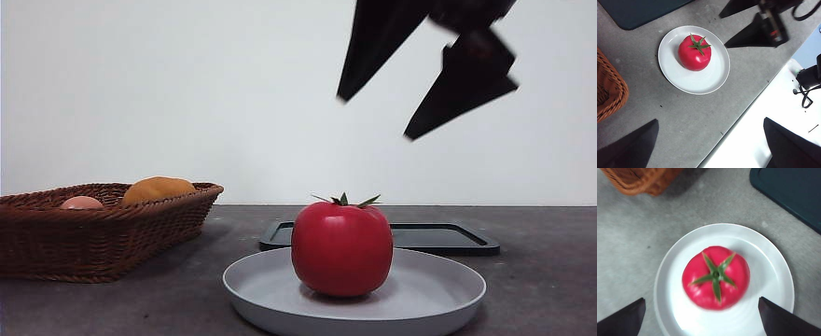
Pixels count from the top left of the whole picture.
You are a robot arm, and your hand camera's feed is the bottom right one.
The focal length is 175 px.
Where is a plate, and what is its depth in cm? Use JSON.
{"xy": [768, 265], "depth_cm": 23.3}
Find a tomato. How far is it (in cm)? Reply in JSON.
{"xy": [716, 277], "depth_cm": 19.1}
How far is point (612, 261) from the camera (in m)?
0.314
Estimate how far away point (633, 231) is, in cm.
31.4
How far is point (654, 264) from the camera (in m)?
0.289
